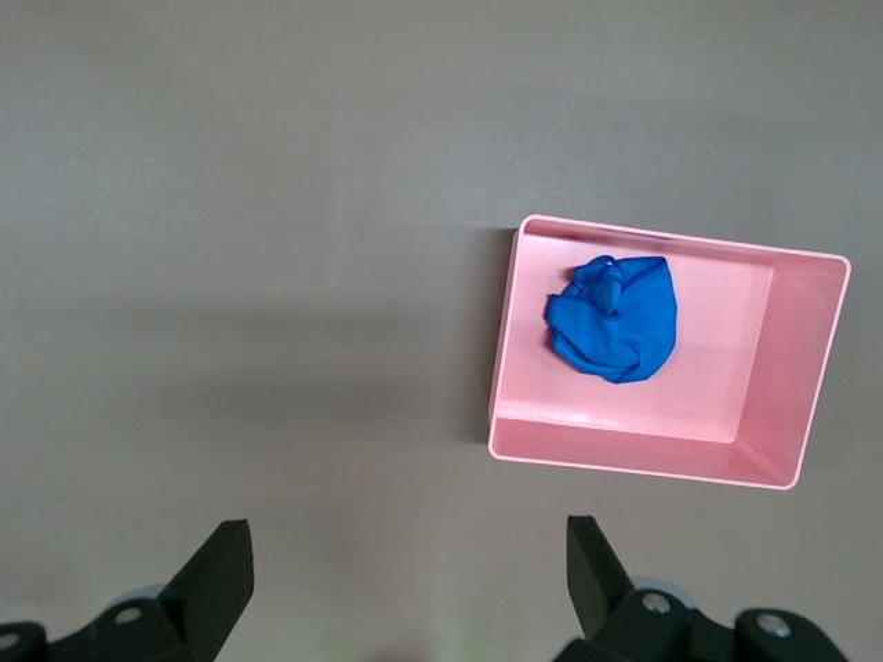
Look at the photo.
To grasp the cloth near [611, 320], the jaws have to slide right.
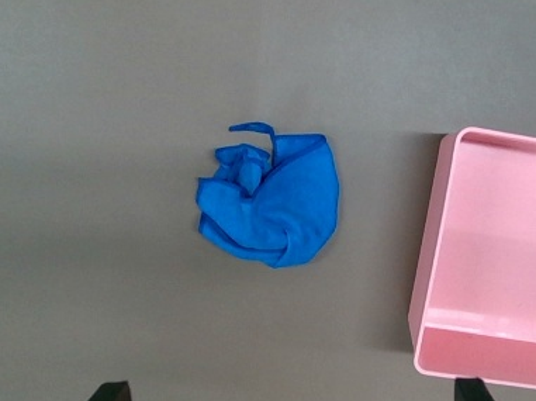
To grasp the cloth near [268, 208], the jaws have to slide left.
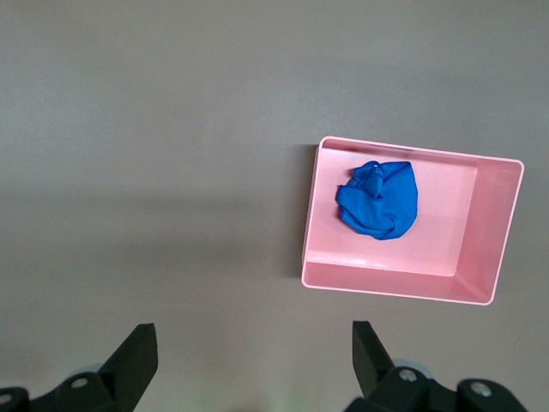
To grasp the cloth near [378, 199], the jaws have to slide right.
